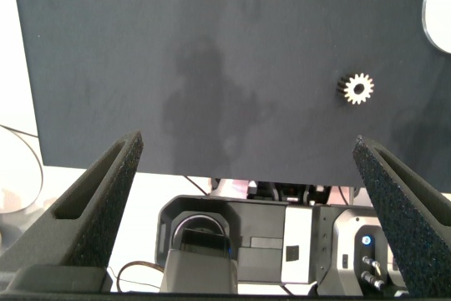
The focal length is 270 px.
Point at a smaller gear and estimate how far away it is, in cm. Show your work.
Position in the image: (354, 86)
Edge pixels: (345, 76), (367, 97)
Span in the image = sqrt((367 - 345)^2 + (97 - 76)^2) = 30 px
Actual span: about 4.2 cm
Depth = focal length * actual span / span in the image = 270 * 4.2 / 30 = 37.8 cm
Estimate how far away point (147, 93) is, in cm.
38.2
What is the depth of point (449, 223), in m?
0.08
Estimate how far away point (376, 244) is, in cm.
53.8
